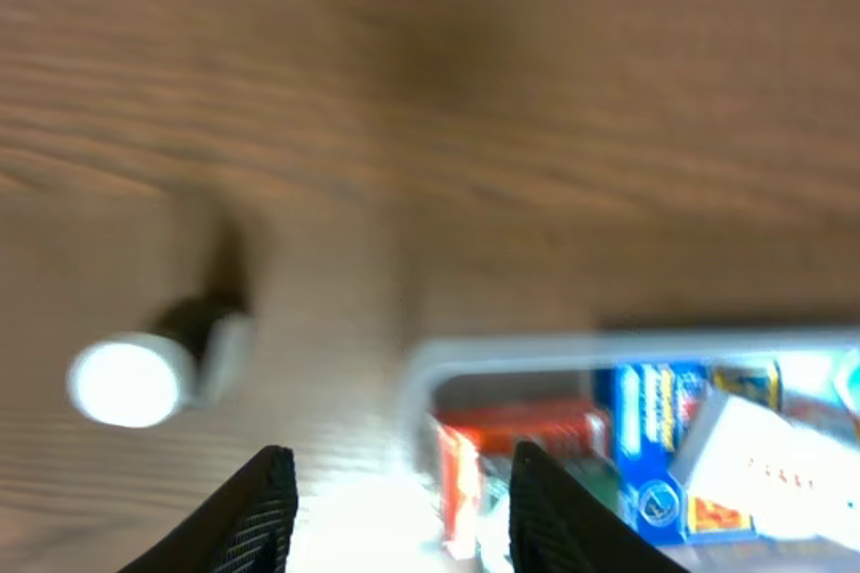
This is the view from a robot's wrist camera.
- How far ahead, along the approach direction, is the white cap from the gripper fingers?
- 7.4 cm
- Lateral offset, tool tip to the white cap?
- Left: 8.6 cm
